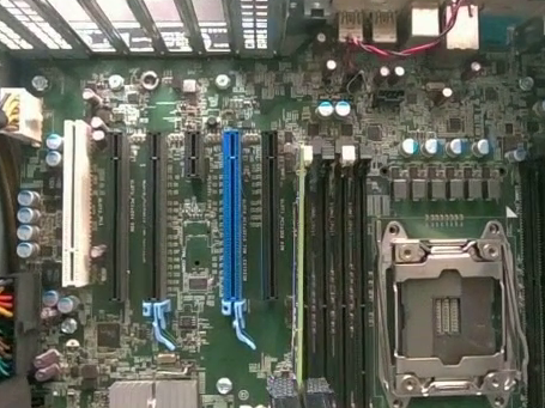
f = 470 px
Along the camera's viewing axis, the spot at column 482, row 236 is 26.0 centimeters out.
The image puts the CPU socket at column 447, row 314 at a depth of 25.4 centimeters.
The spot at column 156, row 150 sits 25.0 centimeters from the camera.
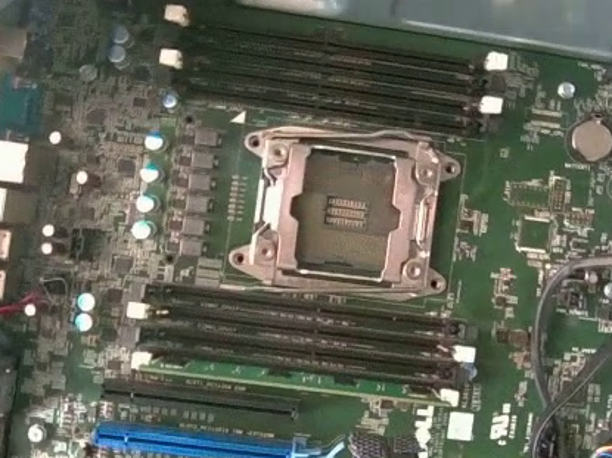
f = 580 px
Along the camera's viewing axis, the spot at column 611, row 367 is 26.8 centimeters out.
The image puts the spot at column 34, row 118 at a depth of 28.4 centimeters.
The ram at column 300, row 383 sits 25.5 centimeters from the camera.
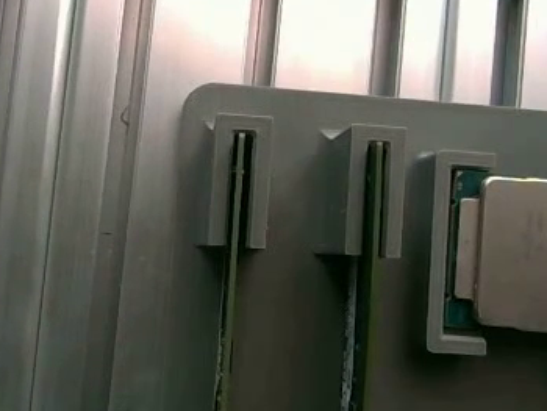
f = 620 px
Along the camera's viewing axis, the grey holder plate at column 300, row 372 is 18.4 centimeters out.
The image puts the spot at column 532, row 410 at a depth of 19.5 centimeters.
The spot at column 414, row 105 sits 19.8 centimeters from the camera.
